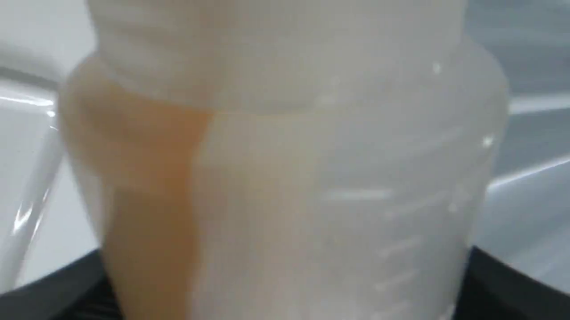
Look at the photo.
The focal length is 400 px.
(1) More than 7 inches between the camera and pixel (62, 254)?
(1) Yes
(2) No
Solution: (1) Yes
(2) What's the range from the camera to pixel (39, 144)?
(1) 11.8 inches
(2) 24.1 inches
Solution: (1) 11.8 inches
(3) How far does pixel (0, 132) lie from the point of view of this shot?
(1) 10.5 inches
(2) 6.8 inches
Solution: (1) 10.5 inches
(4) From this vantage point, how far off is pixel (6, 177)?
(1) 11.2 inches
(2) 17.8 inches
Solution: (1) 11.2 inches
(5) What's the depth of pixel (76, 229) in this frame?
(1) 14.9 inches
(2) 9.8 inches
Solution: (1) 14.9 inches
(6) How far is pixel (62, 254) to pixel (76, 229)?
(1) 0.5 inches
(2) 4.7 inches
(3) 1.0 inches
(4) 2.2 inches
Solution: (3) 1.0 inches
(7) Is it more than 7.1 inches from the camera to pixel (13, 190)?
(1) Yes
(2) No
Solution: (1) Yes
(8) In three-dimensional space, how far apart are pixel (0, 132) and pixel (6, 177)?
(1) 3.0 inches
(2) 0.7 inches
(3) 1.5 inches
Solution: (3) 1.5 inches
